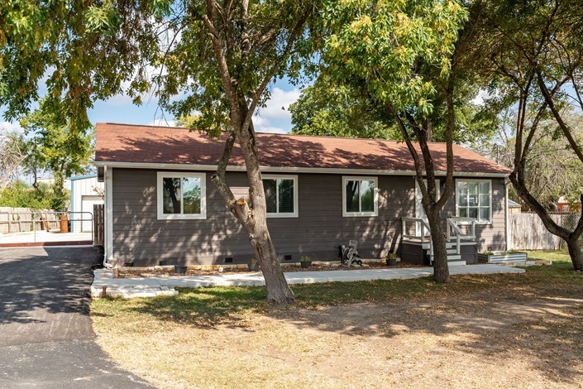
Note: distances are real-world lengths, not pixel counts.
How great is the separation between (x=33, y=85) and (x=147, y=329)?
411 cm

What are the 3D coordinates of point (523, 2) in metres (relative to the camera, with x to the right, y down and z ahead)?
(4.64, -3.83, 10.27)

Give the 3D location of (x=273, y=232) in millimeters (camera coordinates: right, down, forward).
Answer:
(-489, 1067, 14784)

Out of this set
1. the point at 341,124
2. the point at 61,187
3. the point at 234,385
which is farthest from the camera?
the point at 61,187

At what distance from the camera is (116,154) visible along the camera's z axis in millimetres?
13539

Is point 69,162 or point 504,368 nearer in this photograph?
point 504,368

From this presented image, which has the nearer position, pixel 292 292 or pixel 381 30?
pixel 381 30

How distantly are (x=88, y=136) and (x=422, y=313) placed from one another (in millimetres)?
32099

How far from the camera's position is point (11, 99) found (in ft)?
27.7

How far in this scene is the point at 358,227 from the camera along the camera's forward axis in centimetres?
1577

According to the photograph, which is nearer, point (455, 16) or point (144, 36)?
point (455, 16)

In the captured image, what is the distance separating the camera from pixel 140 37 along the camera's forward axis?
10.1 m

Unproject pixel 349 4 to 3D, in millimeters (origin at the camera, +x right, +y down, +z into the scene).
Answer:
(799, -2577, 7188)

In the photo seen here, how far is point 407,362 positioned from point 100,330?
4.39 metres

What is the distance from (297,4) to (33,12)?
4120 mm

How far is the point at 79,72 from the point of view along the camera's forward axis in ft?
28.5

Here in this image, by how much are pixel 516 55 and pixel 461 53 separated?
7.47 ft

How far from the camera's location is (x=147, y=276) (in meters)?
12.9

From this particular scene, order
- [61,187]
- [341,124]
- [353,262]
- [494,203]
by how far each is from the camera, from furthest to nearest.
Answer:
1. [61,187]
2. [341,124]
3. [494,203]
4. [353,262]

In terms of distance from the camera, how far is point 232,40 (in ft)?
33.3

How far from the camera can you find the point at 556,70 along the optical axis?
14160 millimetres

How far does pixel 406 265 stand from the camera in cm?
1558

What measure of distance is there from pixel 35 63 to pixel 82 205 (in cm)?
2476
